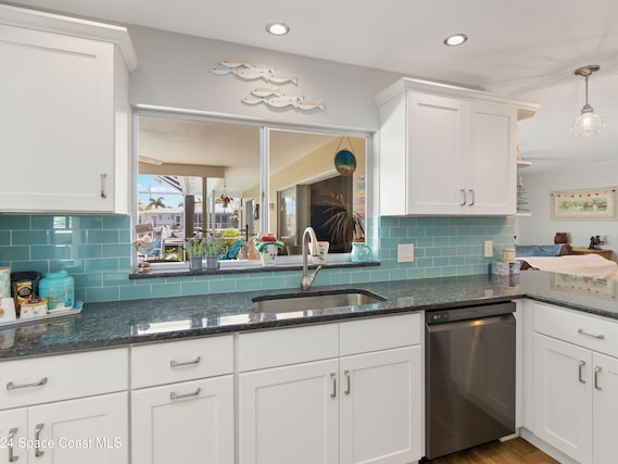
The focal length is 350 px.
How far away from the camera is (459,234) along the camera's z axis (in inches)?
103

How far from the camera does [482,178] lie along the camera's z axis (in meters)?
2.28

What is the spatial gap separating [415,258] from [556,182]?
22.6 feet

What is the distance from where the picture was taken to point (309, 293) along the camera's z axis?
6.76 ft

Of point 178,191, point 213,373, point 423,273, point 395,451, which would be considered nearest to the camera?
point 213,373

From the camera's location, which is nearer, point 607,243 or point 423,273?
point 423,273

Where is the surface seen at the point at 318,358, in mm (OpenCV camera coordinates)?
(46, 569, 1563)

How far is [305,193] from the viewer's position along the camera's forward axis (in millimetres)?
2463

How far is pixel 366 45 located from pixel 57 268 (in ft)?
6.86

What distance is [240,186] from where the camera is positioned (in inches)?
88.8

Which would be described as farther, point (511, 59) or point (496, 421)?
point (511, 59)

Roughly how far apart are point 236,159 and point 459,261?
1.81 metres

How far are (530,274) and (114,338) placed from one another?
2.76 m

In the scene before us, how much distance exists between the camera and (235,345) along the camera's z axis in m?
1.45

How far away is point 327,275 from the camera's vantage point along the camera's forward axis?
7.46ft

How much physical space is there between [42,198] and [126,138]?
0.52 m

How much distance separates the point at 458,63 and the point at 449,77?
223 mm

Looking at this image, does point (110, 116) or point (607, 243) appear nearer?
point (110, 116)

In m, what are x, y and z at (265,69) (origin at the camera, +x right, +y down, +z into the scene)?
(-0.26, -1.00, 2.13)

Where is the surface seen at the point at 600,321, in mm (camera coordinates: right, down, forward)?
(1353, 414, 1559)

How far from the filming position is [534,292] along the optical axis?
1.93 m

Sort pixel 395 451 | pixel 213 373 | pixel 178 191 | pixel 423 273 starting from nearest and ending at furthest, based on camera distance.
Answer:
pixel 213 373 < pixel 395 451 < pixel 178 191 < pixel 423 273

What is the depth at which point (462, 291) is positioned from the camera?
6.55 ft
